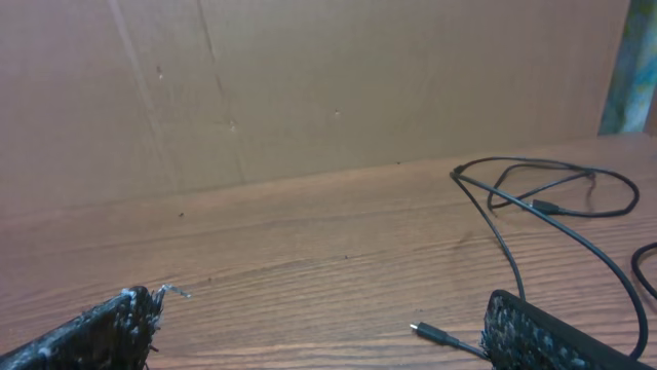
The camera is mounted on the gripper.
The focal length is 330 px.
**Question:** Work out how far pixel (157, 213) is from the camera's viewpoint.
Options: 459.9 centimeters | 117.6 centimeters | 232.5 centimeters | 59.4 centimeters
**Answer:** 59.4 centimeters

**Question:** How much distance separates the camera from pixel (437, 159)?
Options: 34.3 centimeters | 62.0 centimeters | 112.0 centimeters | 202.6 centimeters
**Answer:** 62.0 centimeters

**Question:** How far away does pixel (424, 64) sit from the point where this was shot?
Options: 80.8 centimeters | 167.1 centimeters | 116.2 centimeters | 56.1 centimeters
**Answer:** 56.1 centimeters

**Question:** Ranking pixel (277, 222) and pixel (266, 173) by distance from the camera, which comes out farther?
Options: pixel (277, 222) | pixel (266, 173)
**Answer:** pixel (266, 173)

**Question:** depth from camera for pixel (316, 52)
Options: 55.7 centimeters | 32.8 centimeters | 19.3 centimeters
**Answer:** 55.7 centimeters

